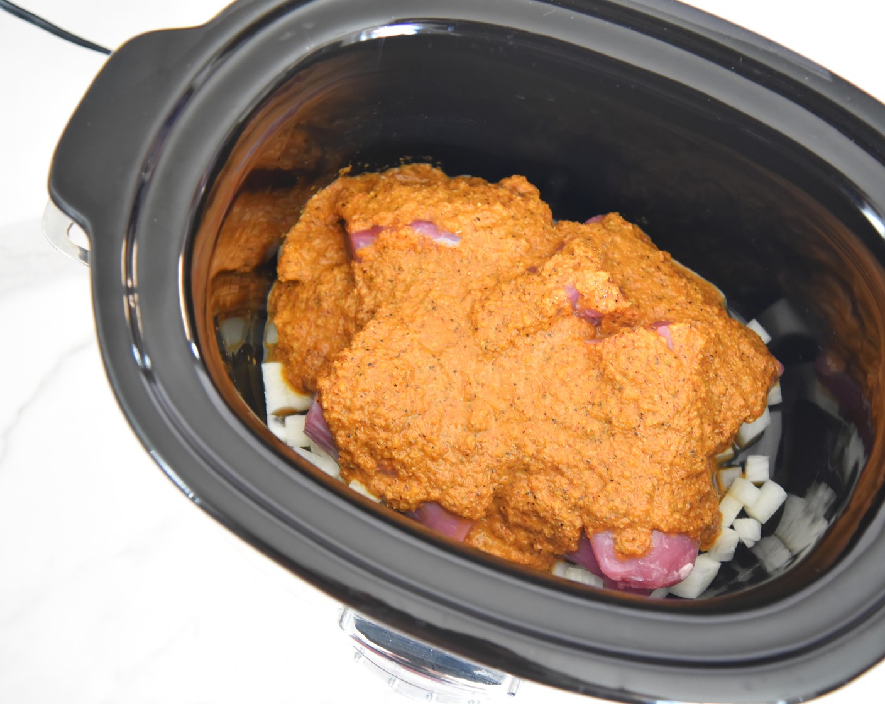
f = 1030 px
the depth at the slow cooker handle at pixel x=127, y=125?
40.3 cm

how long the slow cooker handle at pixel x=127, y=125 is?
11.0 cm

